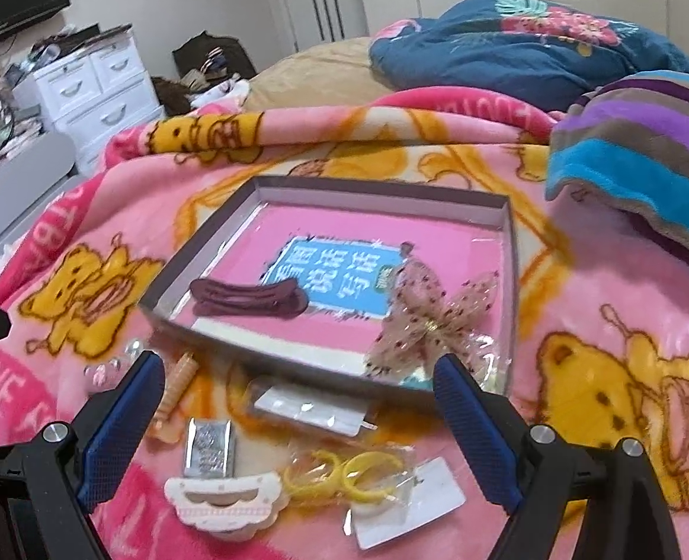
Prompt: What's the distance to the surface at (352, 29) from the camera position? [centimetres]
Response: 266.2 cm from the camera.

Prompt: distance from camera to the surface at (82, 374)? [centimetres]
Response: Roughly 26.1 cm from the viewpoint.

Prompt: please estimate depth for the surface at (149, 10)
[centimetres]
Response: Estimated at 149.2 cm.

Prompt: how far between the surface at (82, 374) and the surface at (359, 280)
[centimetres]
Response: They're about 27.4 cm apart.

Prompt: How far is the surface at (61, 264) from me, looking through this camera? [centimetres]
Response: 40.6 cm from the camera.

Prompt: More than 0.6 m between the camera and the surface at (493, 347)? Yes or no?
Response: No.

